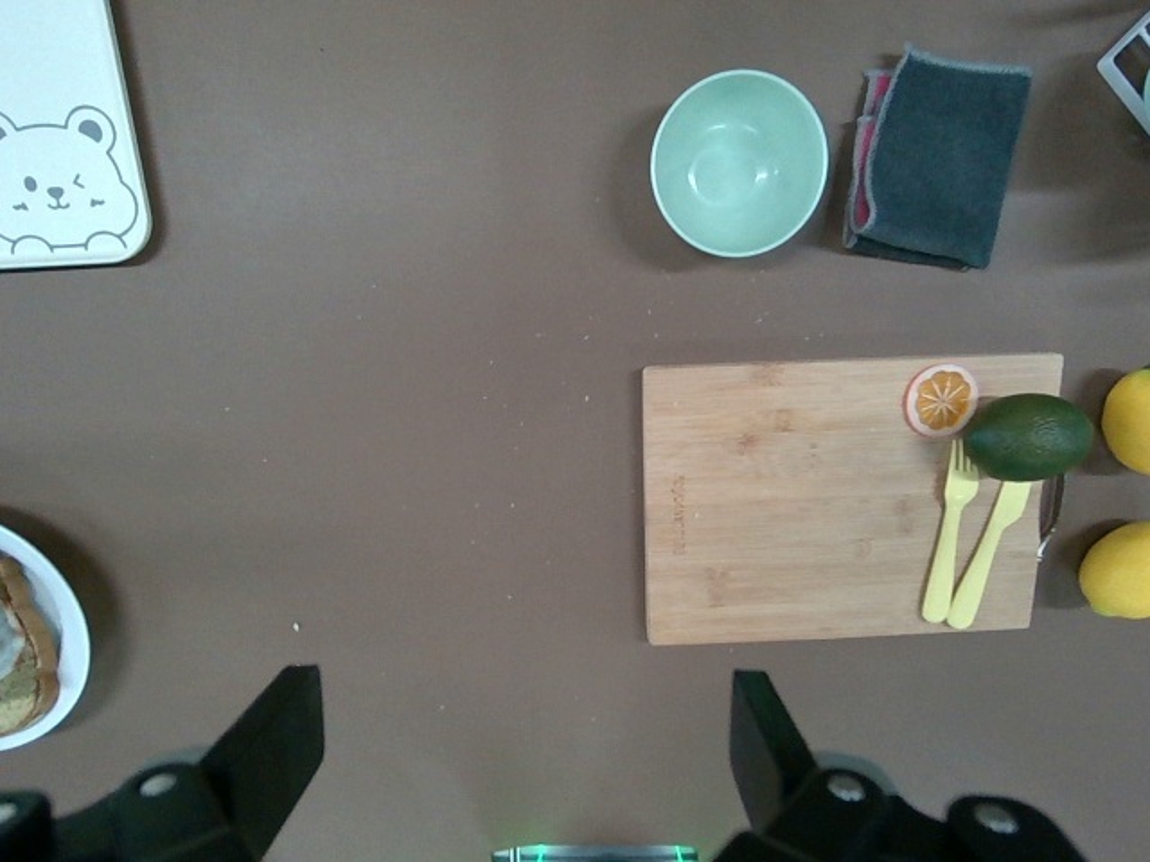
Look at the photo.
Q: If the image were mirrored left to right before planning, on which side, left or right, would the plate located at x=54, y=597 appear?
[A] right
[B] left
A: [A] right
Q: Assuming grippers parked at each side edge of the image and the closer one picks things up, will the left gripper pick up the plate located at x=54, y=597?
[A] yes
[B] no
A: [A] yes
